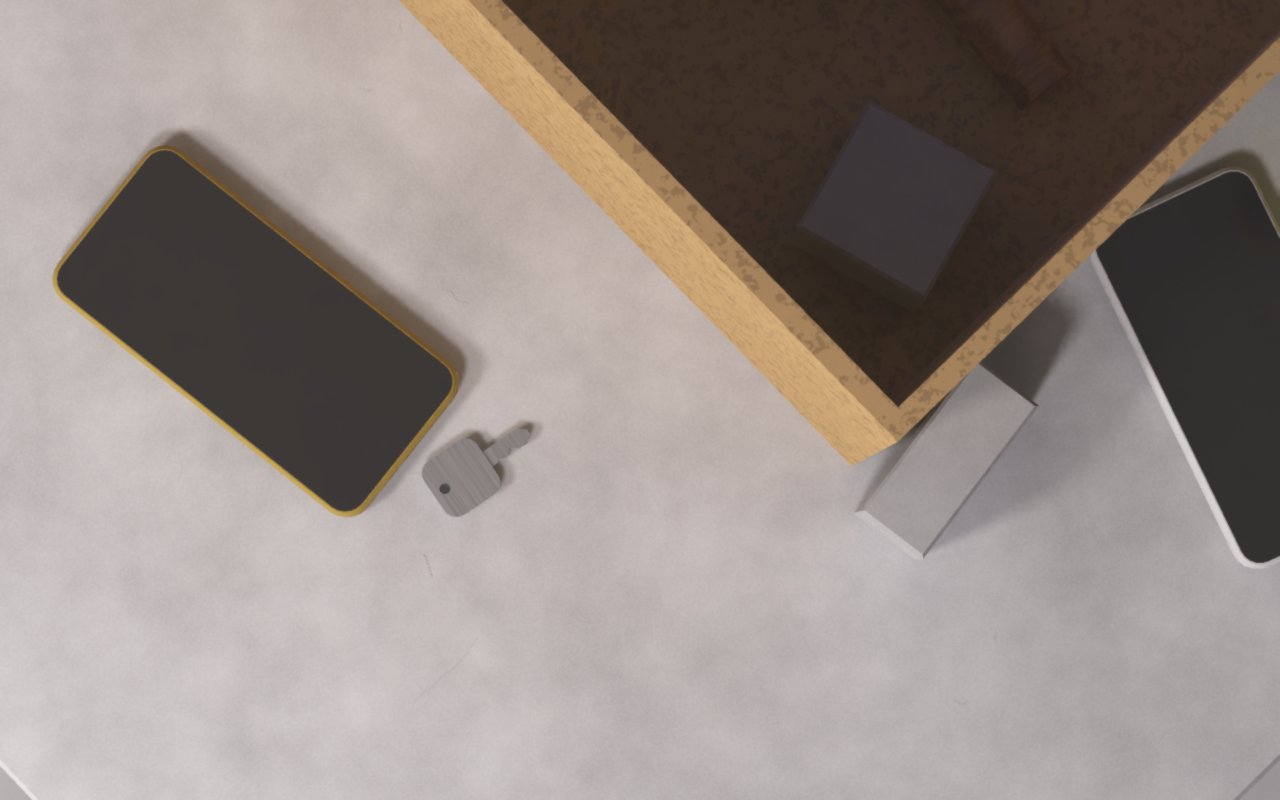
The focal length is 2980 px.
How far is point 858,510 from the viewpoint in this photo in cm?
109.2

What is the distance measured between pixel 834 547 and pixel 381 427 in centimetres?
17.5

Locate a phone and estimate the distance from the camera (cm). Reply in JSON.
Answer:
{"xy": [1210, 341], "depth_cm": 110.8}

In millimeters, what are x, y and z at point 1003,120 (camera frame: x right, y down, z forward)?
(137, -105, 1119)

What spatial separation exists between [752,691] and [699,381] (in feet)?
0.385

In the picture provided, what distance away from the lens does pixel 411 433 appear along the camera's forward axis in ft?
3.638

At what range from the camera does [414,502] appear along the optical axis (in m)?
1.116

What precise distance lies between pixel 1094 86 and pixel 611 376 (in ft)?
0.695

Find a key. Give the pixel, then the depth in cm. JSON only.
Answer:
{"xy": [469, 472], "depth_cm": 111.2}

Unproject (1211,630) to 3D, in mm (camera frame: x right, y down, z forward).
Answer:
(213, 86, 1111)

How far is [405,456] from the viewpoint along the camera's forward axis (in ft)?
3.641

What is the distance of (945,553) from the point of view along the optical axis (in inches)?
43.82

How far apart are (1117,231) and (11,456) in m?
0.422

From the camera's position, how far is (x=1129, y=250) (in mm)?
1111

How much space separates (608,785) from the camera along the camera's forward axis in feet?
3.639

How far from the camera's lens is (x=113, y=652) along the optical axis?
1.114 metres
